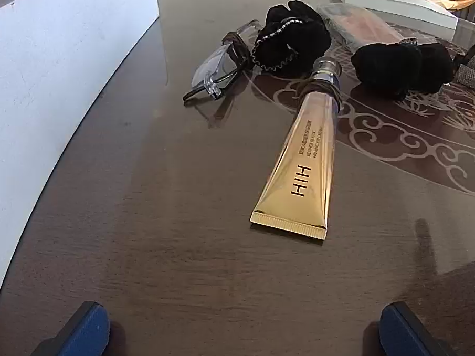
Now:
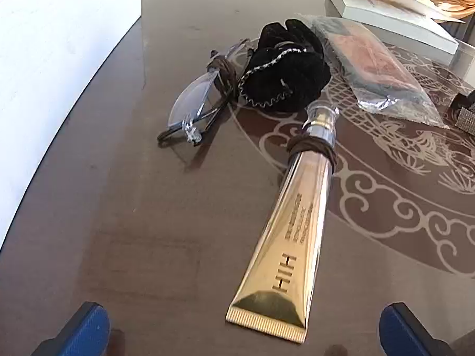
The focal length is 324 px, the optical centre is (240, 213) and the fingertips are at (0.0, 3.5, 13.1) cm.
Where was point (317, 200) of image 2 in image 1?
[326, 125]
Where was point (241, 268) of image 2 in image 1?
[263, 184]
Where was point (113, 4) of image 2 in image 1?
[133, 1]
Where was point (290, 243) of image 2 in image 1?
[304, 157]
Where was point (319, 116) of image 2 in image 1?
[324, 67]
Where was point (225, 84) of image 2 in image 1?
[238, 55]
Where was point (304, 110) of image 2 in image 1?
[310, 67]
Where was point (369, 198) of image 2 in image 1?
[376, 132]
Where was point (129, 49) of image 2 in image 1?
[151, 43]
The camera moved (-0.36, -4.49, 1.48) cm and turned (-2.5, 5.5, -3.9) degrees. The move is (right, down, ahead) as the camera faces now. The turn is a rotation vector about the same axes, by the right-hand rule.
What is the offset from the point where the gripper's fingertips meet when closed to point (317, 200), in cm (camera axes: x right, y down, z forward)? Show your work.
In image 1: (326, 125)
Lens distortion: small
Without the rotation = (326, 125) rotated by (2.5, -5.5, 3.9) degrees = (300, 117)
Parallax in y = 117 - 200 = -83 px
Pixels from centre = 117 - 213 = -96 px
Depth = (focal length × move down - pixels from centre × move ahead) / parallax = (324 × (-4.49) - (-96) × 1.48) / (-83) = (-1454.76 - (-142.08)) / (-83) = -1312.68 / (-83) = 15.8 cm
Right of the camera = (x - centre x) × depth / focal length = (317 - 240) × 15.8 / 324 = 3.8 cm
Down from the camera = (y - centre y) × depth / focal length = (200 - 213) × 15.8 / 324 = -0.6 cm
From the fingertips = (right, down, depth) - fingertips = (3.8, -0.6, 15.8) - (0.0, 3.5, 13.1) = (3.8, -4.1, 2.7) cm
Between the fingers? no
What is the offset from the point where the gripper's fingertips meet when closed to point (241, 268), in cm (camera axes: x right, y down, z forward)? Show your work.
In image 1: (263, 184)
Lens distortion: small
Without the rotation = (263, 184) rotated by (2.5, -5.5, 3.9) degrees = (234, 170)
Parallax in y = 170 - 268 = -98 px
Pixels from centre = 170 - 213 = -43 px
Depth = (focal length × move down - pixels from centre × move ahead) / parallax = (324 × (-4.49) - (-43) × 1.48) / (-98) = (-1454.76 - (-63.64)) / (-98) = -1391.12 / (-98) = 14.2 cm
Right of the camera = (x - centre x) × depth / focal length = (241 - 240) × 14.2 / 324 = 0.0 cm
Down from the camera = (y - centre y) × depth / focal length = (268 - 213) × 14.2 / 324 = 2.4 cm
From the fingertips = (right, down, depth) - fingertips = (0.0, 2.4, 14.2) - (0.0, 3.5, 13.1) = (0.0, -1.1, 1.1) cm
Between the fingers? maybe
